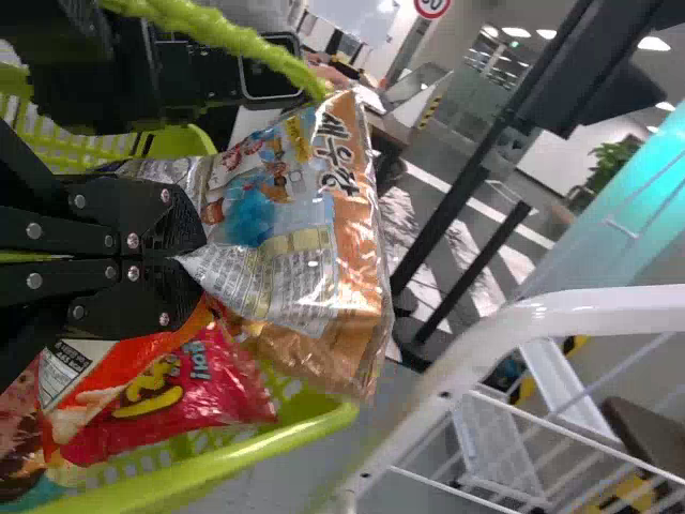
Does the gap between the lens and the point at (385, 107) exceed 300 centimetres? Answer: nope
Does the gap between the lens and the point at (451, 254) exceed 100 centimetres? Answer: yep
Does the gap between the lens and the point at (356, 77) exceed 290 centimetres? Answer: nope
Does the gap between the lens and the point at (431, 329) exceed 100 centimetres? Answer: yep
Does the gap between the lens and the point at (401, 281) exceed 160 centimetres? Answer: yep
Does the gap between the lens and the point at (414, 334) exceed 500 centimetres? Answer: nope
